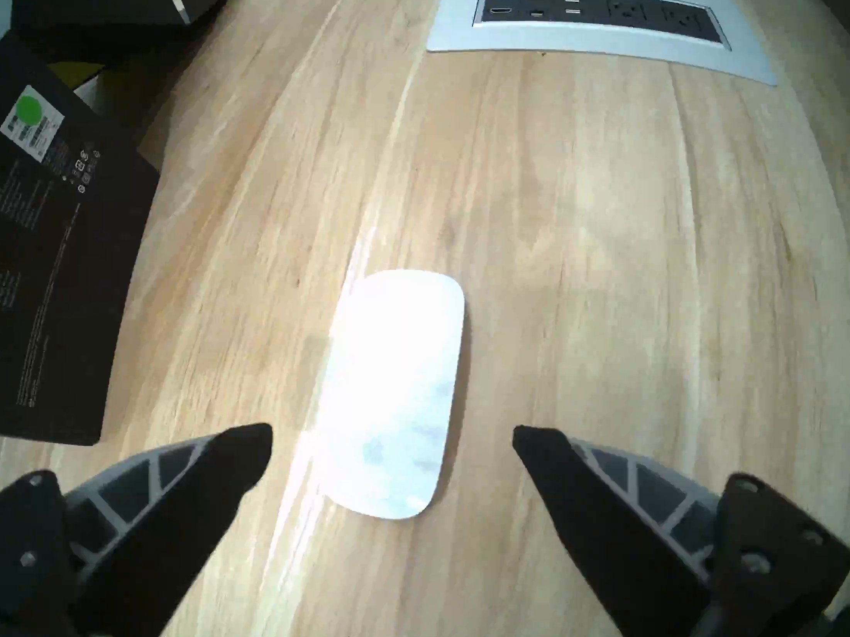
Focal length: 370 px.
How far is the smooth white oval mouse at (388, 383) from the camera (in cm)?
16.7
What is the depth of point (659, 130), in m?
0.183
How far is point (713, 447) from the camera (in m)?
0.132
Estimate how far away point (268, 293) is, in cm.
20.9
